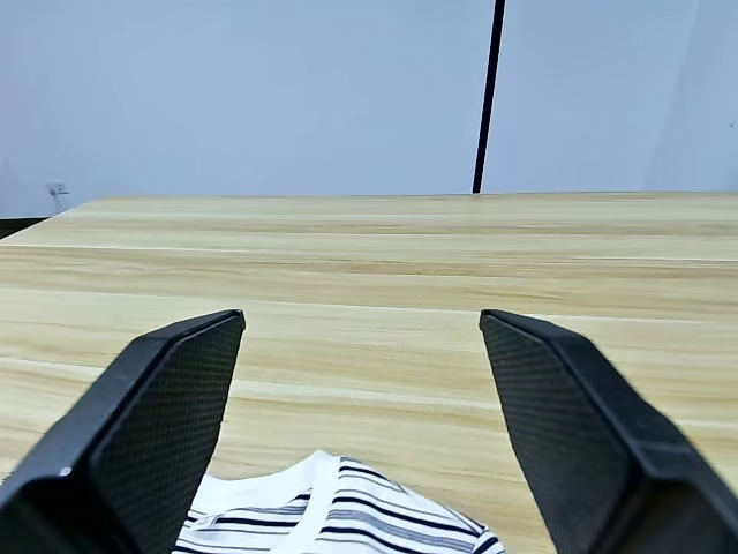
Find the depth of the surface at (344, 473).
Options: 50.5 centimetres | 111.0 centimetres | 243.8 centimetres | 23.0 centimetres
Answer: 23.0 centimetres
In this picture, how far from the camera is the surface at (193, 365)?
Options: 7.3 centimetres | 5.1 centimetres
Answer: 7.3 centimetres
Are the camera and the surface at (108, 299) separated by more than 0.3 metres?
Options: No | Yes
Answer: Yes
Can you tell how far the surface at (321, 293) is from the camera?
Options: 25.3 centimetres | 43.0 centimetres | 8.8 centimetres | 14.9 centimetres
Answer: 43.0 centimetres
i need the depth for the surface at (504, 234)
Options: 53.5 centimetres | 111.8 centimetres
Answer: 53.5 centimetres
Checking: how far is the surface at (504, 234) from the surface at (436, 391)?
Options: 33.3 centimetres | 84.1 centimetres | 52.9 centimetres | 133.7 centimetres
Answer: 33.3 centimetres
